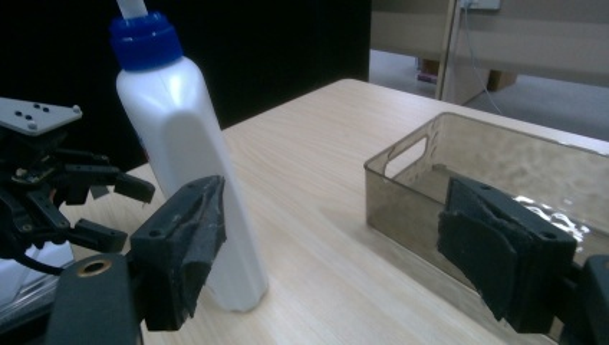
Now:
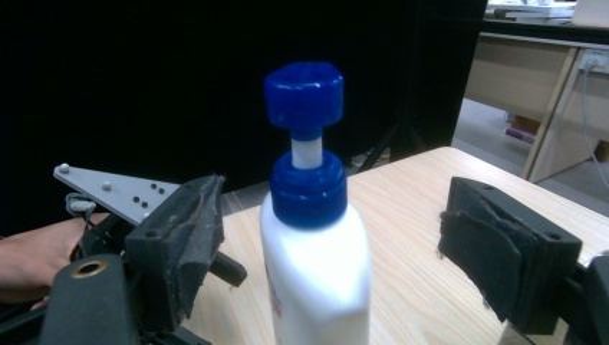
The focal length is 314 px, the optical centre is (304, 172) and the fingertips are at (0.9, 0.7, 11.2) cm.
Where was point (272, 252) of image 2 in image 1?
[127, 102]
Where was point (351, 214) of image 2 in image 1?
[186, 63]
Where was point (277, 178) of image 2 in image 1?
[113, 31]
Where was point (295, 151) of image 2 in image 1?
[121, 6]
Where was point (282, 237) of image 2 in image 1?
[129, 82]
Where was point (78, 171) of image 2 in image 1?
out of view
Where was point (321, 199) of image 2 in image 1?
[149, 38]
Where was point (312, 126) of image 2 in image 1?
out of view
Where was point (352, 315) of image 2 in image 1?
[185, 116]
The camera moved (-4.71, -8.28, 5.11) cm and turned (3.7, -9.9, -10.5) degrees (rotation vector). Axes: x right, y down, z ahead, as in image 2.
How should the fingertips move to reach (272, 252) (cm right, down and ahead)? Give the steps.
In image 1: (127, 102)
Lens distortion: small
With the camera's turn undone = (127, 102) rotated by (-3.7, 9.9, 10.5) degrees = (207, 104)
Disparity in y = 104 - 252 = -148 px
Pixels from centre = 104 - 172 = -68 px
Depth = (focal length × move down - pixels from centre × move ahead) / disparity = (314 × (-8.28) - (-68) × 5.11) / (-148) = (-2599.92 - (-347.48)) / (-148) = -2252.44 / (-148) = 15.2 cm
Right of the camera = (x - centre x) × depth / focal length = (272 - 304) × 15.2 / 314 = -1.5 cm
Down from the camera = (y - centre y) × depth / focal length = (252 - 172) × 15.2 / 314 = 3.9 cm
Offset = (right, down, depth) - fingertips = (-1.5, 3.9, 15.2) - (0.9, 0.7, 11.2) = (-2.4, 3.2, 4.0) cm
Between the fingers? no
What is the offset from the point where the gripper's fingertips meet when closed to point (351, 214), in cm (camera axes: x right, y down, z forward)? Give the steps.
In image 1: (186, 63)
Lens distortion: small
With the camera's turn undone = (186, 63) rotated by (-3.7, 9.9, 10.5) degrees = (264, 76)
Disparity in y = 76 - 214 = -138 px
Pixels from centre = 76 - 172 = -96 px
Depth = (focal length × move down - pixels from centre × move ahead) / disparity = (314 × (-8.28) - (-96) × 5.11) / (-138) = (-2599.92 - (-490.56)) / (-138) = -2109.36 / (-138) = 15.3 cm
Right of the camera = (x - centre x) × depth / focal length = (351 - 304) × 15.3 / 314 = 2.3 cm
Down from the camera = (y - centre y) × depth / focal length = (214 - 172) × 15.3 / 314 = 2.0 cm
Offset = (right, down, depth) - fingertips = (2.3, 2.0, 15.3) - (0.9, 0.7, 11.2) = (1.4, 1.3, 4.1) cm
Between the fingers? no
